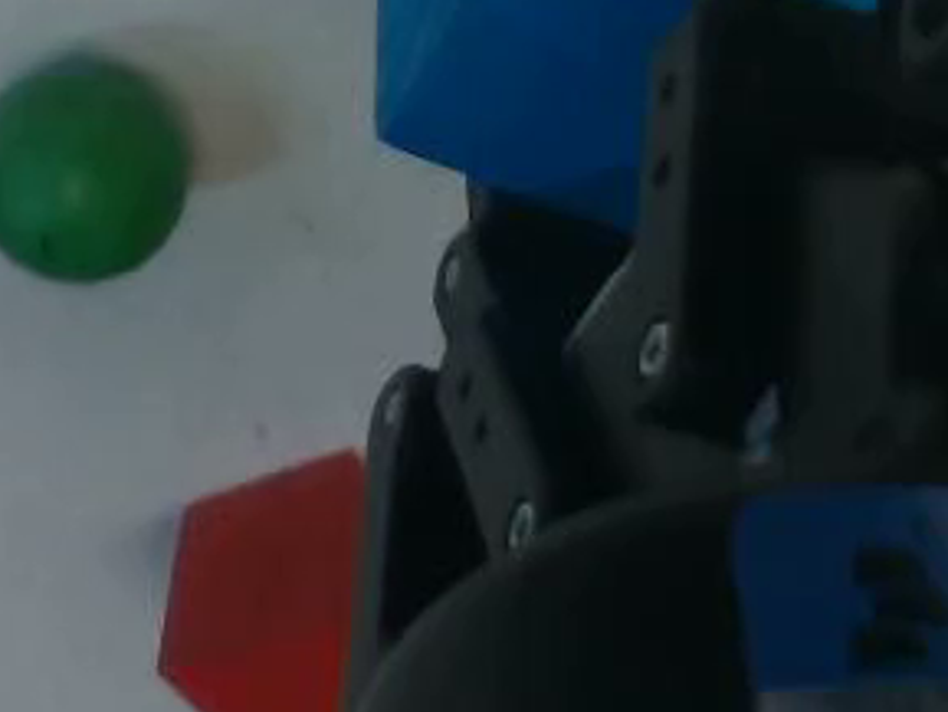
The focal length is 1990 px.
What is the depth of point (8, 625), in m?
0.53
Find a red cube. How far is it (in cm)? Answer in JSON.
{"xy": [267, 552], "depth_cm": 46.6}
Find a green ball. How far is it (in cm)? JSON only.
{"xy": [80, 165], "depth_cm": 37.2}
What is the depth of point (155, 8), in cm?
39.0
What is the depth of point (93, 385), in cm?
46.5
